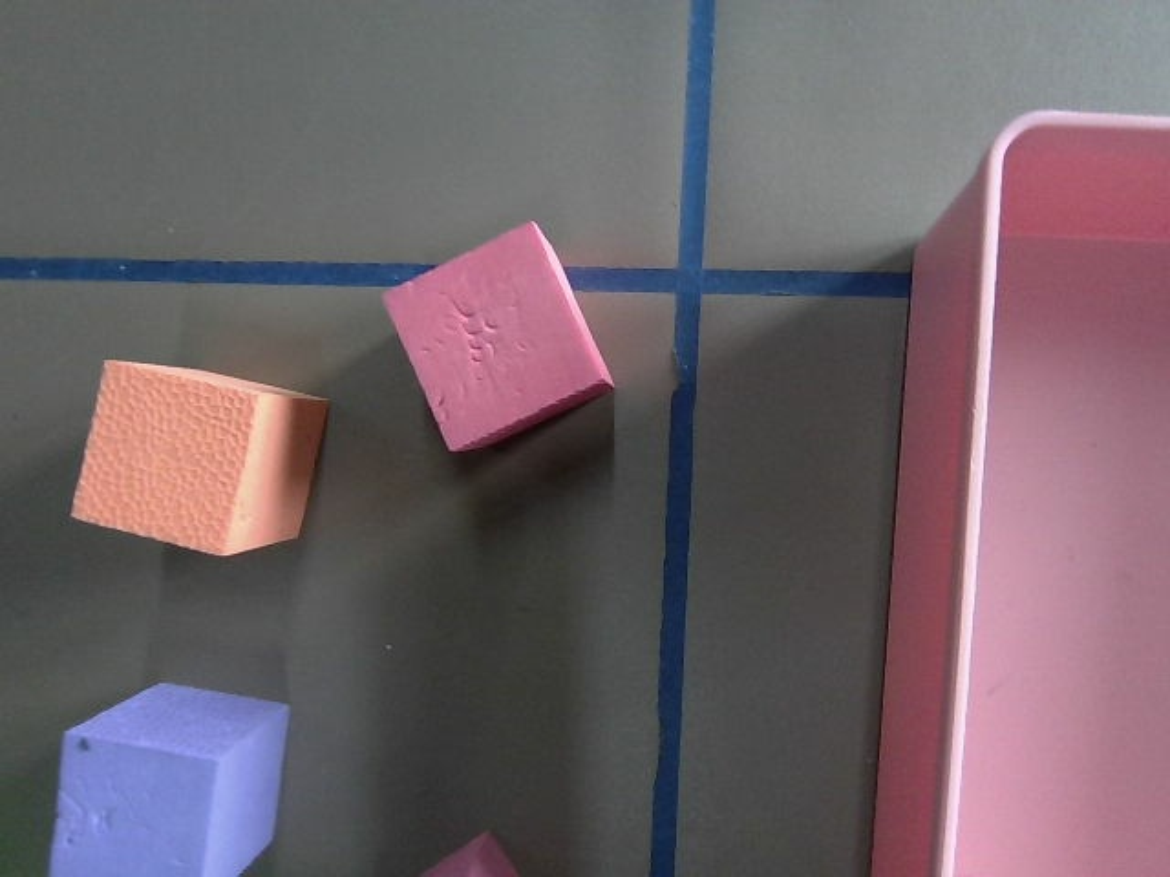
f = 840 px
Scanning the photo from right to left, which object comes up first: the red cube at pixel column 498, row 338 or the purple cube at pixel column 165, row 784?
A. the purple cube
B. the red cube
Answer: B.
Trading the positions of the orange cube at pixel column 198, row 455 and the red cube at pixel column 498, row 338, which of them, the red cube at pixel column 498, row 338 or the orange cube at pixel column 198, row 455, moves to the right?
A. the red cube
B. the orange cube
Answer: B.
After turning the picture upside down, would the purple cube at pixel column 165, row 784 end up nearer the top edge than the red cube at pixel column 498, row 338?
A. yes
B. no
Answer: A.
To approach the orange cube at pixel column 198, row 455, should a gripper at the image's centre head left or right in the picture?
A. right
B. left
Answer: B.
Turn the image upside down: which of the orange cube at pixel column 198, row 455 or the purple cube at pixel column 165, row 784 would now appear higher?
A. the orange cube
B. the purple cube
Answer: B.
